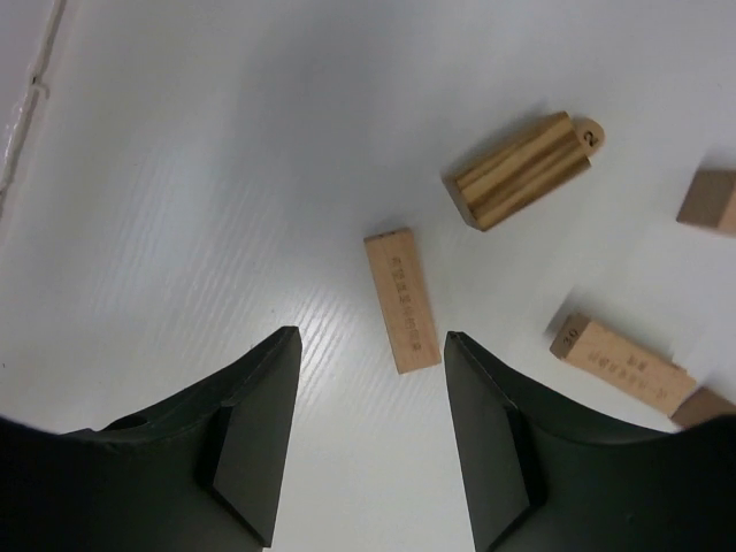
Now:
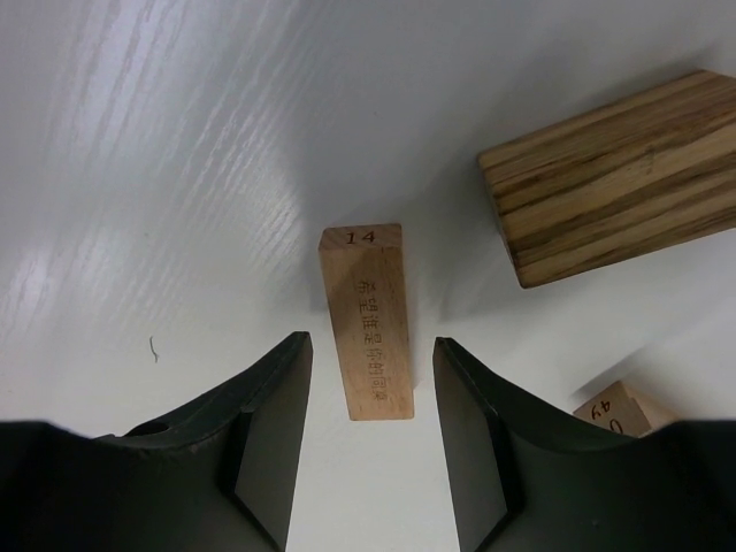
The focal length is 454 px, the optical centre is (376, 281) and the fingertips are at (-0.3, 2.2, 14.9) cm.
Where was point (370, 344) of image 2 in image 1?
[404, 303]
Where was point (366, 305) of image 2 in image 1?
[397, 275]
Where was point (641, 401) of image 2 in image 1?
[595, 324]
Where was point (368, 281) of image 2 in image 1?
[396, 257]
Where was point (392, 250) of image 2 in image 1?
[407, 235]
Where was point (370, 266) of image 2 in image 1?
[396, 247]
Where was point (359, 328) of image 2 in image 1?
[395, 292]
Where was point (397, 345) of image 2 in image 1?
[421, 301]
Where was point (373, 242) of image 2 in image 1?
[395, 234]
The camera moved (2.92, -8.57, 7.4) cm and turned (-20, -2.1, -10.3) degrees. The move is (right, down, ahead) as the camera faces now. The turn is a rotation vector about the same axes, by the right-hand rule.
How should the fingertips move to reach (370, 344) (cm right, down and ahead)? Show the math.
In image 1: (404, 303)
Lens distortion: small
With the camera's turn undone = (404, 303) rotated by (20, 2.1, 10.3) degrees = (433, 148)
Shift in y = 148 - 344 = -196 px
Pixels from centre = 148 - 281 = -133 px
Depth = (focal length * move down - pixels from centre * move ahead) / shift = (454 * (-8.57) - (-133) * 7.4) / (-196) = (-3890.78 - (-984.2)) / (-196) = -2906.58 / (-196) = 14.8 cm
Right of the camera = (x - centre x) * depth / focal length = (370 - 376) * 14.8 / 454 = -0.2 cm
Down from the camera = (y - centre y) * depth / focal length = (344 - 281) * 14.8 / 454 = 2.1 cm
Offset = (right, down, depth) - fingertips = (-0.2, 2.1, 14.8) - (-0.3, 2.2, 14.9) = (0.1, -0.1, -0.1) cm
Between the fingers? yes
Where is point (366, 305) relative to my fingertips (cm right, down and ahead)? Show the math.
In image 1: (397, 275)
Lens distortion: small
With the camera's turn undone = (397, 275) rotated by (20, 2.1, 10.3) degrees = (432, 115)
Shift in y = 115 - 305 = -190 px
Pixels from centre = 115 - 281 = -166 px
Depth = (focal length * move down - pixels from centre * move ahead) / shift = (454 * (-8.57) - (-166) * 7.4) / (-190) = (-3890.78 - (-1228.4)) / (-190) = -2662.38 / (-190) = 14.0 cm
Right of the camera = (x - centre x) * depth / focal length = (366 - 376) * 14.0 / 454 = -0.3 cm
Down from the camera = (y - centre y) * depth / focal length = (305 - 281) * 14.0 / 454 = 0.7 cm
Offset = (right, down, depth) - fingertips = (-0.3, 0.7, 14.0) - (-0.3, 2.2, 14.9) = (0.0, -1.5, -0.9) cm
Between the fingers? maybe
